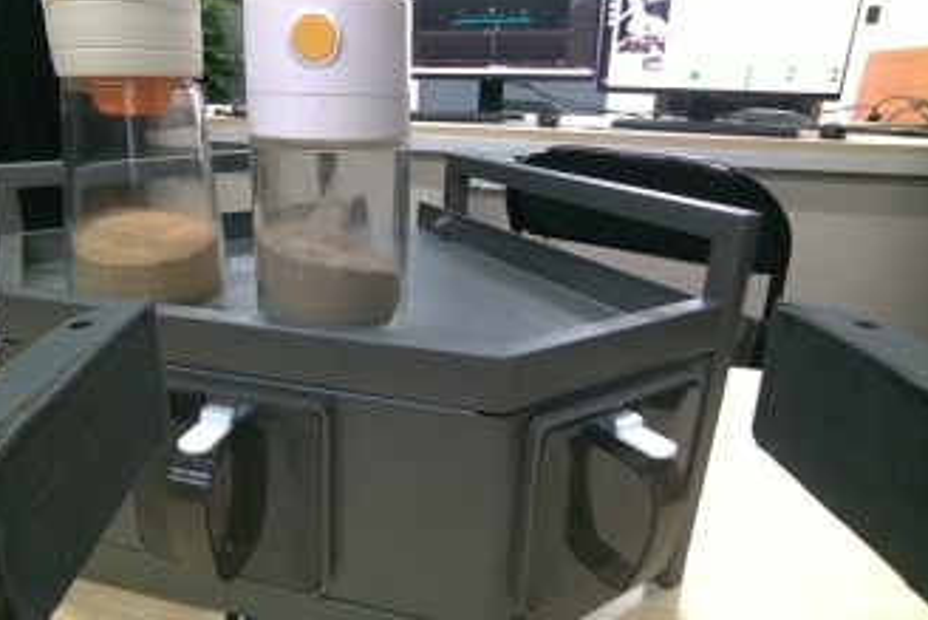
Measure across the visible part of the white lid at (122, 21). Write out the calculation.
Actual size ≈ 6.0 cm
Edges: (45, 20), (198, 23)
Size in pixels = sqrt((198 - 45)^2 + (23 - 20)^2) = 153 px
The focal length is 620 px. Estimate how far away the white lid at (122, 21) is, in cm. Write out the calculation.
Depth = focal length * actual size / size in pixels = 620 * 6.0 / 153 = 24.3 cm
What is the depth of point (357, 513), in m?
0.20
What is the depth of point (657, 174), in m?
0.95
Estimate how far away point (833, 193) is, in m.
1.43
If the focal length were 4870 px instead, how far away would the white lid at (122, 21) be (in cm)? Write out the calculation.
Depth = focal length * actual size / size in pixels = 4870 * 6.0 / 153 = 191.0 cm
